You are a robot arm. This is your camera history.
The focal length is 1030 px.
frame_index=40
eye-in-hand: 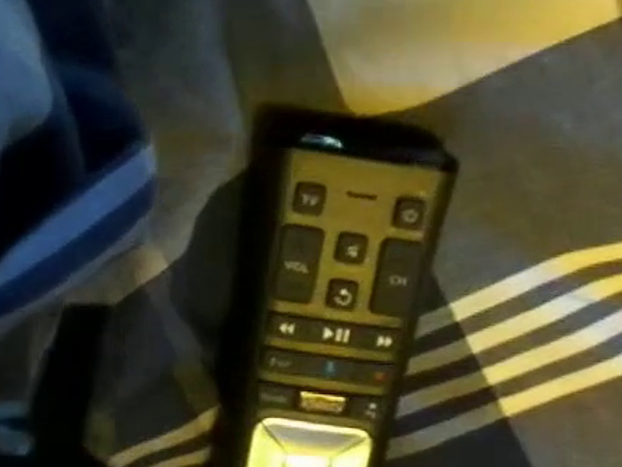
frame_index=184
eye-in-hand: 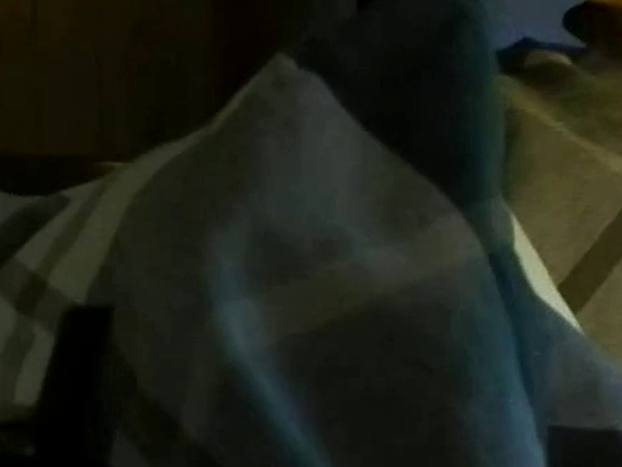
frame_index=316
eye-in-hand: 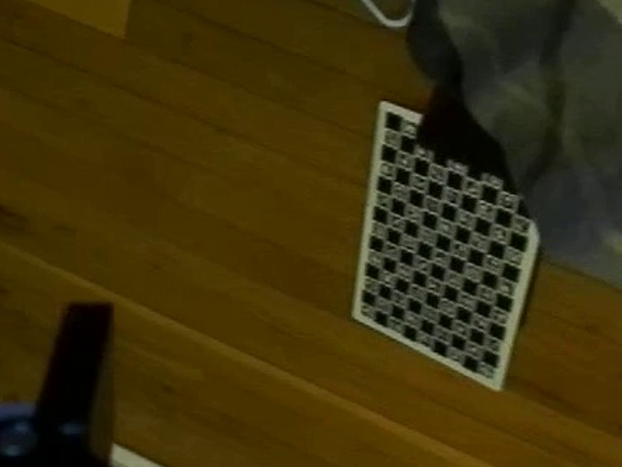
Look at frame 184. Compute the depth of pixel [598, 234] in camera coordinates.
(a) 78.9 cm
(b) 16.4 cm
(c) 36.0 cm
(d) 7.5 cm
(c) 36.0 cm
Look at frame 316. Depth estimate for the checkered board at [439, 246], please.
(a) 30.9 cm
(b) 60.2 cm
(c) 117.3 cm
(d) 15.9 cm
(c) 117.3 cm
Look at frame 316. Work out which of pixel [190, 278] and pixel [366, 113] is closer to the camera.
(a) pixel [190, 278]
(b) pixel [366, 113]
(b) pixel [366, 113]
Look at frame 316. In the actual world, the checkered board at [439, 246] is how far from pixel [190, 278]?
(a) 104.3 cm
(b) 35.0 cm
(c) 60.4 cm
(b) 35.0 cm
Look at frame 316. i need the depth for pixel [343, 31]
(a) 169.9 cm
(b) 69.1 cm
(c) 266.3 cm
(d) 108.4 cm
(d) 108.4 cm
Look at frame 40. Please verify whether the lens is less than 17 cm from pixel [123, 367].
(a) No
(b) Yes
(a) No
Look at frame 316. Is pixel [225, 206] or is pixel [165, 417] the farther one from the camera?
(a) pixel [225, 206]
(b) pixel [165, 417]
(b) pixel [165, 417]
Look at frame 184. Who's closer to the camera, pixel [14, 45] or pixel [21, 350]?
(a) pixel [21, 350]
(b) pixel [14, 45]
(a) pixel [21, 350]
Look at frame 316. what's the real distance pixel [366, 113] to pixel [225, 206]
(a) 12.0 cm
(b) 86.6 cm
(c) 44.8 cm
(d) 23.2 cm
(d) 23.2 cm
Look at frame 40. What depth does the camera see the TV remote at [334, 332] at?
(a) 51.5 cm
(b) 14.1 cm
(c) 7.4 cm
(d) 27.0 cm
(d) 27.0 cm
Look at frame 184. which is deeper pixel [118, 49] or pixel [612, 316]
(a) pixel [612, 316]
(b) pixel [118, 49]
(b) pixel [118, 49]
